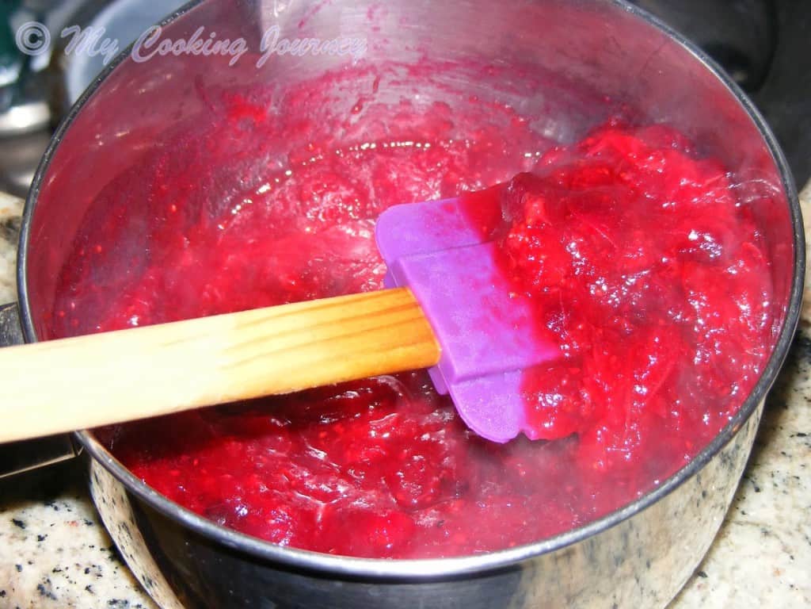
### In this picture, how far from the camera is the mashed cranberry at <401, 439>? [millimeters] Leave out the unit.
310

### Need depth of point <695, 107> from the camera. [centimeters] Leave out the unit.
31.8

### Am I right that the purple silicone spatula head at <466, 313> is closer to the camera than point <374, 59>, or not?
yep

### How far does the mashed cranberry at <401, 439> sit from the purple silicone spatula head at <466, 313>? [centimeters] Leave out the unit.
4.6

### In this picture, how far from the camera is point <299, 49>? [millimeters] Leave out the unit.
344

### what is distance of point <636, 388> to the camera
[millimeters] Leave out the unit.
279

